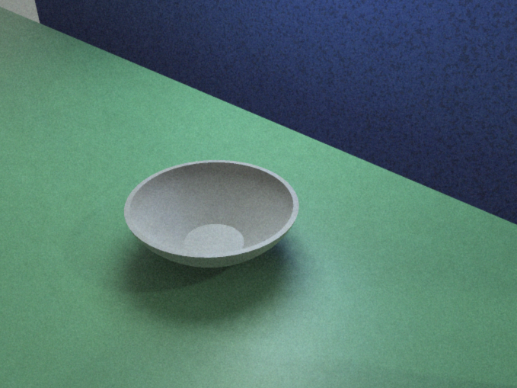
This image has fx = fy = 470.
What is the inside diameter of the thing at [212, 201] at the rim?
approximately 12.9 centimeters
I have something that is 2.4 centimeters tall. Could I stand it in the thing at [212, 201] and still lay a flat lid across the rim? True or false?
true
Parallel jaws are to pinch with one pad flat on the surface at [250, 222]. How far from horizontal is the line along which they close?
approximately 53 deg
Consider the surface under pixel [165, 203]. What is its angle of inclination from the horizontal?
approximately 45 deg
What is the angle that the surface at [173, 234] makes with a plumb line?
approximately 54 deg
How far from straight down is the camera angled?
approximately 57 deg
